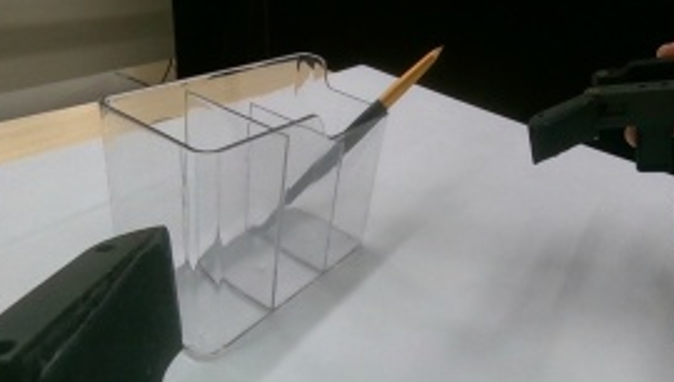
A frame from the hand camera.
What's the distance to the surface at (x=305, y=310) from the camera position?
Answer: Somewhere near 27.1 centimetres.
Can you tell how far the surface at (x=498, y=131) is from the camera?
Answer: 52.4 centimetres or so.
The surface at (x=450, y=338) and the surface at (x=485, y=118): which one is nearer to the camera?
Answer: The surface at (x=450, y=338), it seems.
